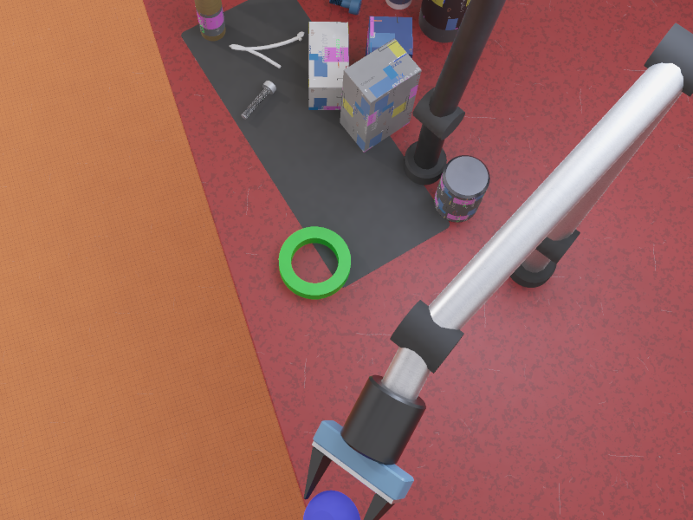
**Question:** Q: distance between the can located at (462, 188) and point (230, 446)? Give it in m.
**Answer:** 0.92

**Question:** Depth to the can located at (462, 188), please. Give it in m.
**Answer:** 1.40

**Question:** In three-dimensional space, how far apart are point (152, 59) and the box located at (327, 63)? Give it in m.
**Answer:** 0.96

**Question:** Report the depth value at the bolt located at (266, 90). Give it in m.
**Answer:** 1.55

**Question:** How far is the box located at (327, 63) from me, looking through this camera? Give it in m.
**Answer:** 1.50

